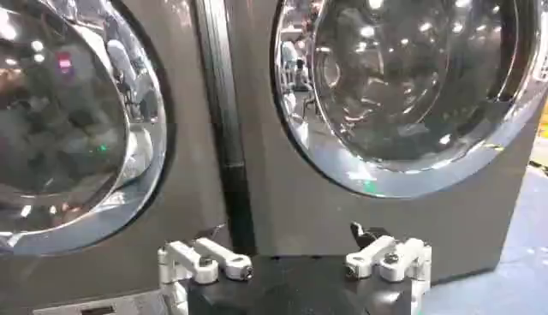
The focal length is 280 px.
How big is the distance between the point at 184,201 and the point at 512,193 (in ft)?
2.758

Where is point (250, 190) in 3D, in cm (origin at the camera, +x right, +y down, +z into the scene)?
(-5.8, 6.0, 61.8)

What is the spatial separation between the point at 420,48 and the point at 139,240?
0.732 meters

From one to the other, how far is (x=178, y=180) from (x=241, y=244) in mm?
227

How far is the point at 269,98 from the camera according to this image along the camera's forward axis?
0.539 m

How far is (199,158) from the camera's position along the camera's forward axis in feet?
1.991

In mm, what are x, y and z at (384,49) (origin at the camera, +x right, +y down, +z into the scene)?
(209, -222, 551)

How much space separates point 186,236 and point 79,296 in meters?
0.291

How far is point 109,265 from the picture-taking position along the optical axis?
652 millimetres

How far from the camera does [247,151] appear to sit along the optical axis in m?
0.579

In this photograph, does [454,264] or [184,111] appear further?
[454,264]

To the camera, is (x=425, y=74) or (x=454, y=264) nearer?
(x=425, y=74)

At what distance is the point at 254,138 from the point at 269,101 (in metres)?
0.079

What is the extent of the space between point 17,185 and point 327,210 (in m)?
0.644

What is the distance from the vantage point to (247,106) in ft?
1.775

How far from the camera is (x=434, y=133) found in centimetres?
60.8

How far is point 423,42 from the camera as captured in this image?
55.8 cm

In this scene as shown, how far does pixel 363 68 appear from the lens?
0.551m

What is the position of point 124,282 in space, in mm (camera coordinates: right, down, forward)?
(-366, 288, 674)

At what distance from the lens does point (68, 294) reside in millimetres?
655
